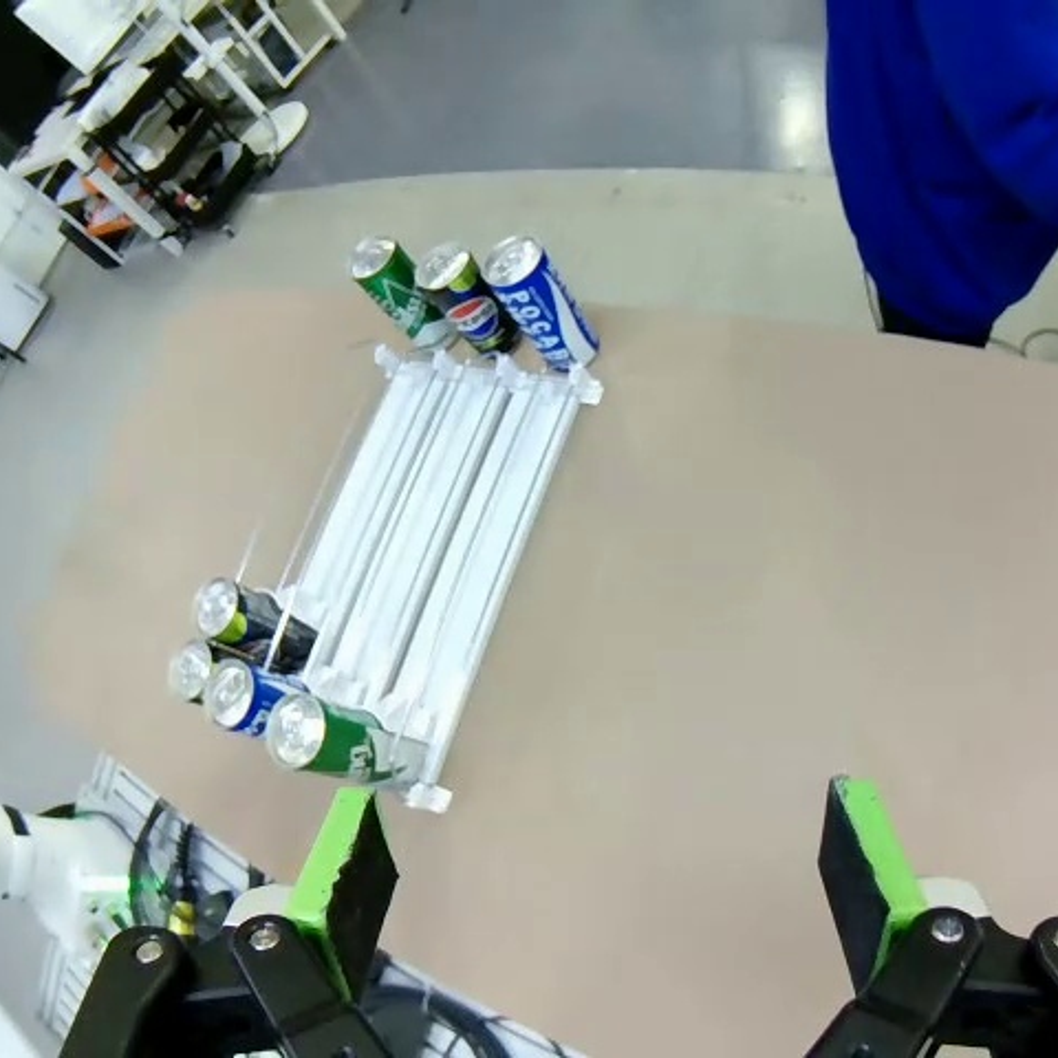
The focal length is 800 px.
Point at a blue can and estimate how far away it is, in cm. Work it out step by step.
Pixel: (521, 274)
Edge pixels: (517, 320), (565, 289)
Size in pixels = √((565 - 517)² + (320 - 289)²) = 57 px
Physical size ≈ 4.6 cm
Depth = focal length × physical size / size in pixels = 800 × 4.6 / 57 = 64.6 cm
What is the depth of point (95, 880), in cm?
77.7
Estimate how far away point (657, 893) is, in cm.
52.3
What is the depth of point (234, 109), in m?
2.988
